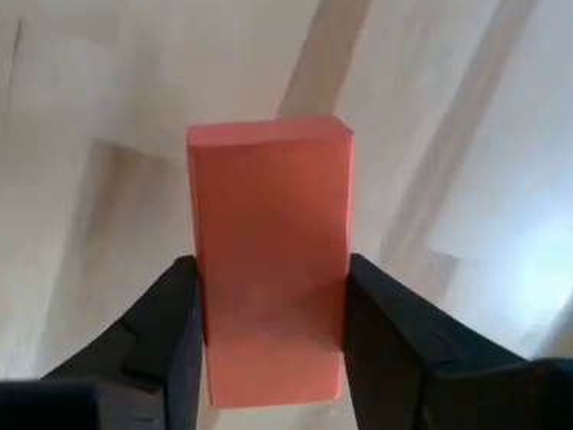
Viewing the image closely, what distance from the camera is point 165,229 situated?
13.7 cm

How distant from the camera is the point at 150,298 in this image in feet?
0.273

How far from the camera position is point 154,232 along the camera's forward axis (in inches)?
5.40

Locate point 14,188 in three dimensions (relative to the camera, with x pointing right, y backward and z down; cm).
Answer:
(-7.3, -12.3, -0.7)

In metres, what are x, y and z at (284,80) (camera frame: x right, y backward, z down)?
(-0.001, -0.128, -0.035)

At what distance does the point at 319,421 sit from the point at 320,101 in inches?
4.42

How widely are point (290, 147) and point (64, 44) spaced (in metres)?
0.068

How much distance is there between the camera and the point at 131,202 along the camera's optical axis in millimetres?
132

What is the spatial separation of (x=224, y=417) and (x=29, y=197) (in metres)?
0.098

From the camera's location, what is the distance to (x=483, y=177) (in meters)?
0.153

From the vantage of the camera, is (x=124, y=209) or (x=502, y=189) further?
(x=502, y=189)

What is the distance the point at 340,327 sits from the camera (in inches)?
3.85

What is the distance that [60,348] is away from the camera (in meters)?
0.145

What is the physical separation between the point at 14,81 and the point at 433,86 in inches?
4.29

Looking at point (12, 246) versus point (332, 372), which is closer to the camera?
point (332, 372)

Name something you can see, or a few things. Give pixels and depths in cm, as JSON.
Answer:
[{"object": "red-orange bar", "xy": [270, 244], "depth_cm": 9.1}]

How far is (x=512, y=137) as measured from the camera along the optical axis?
150 millimetres
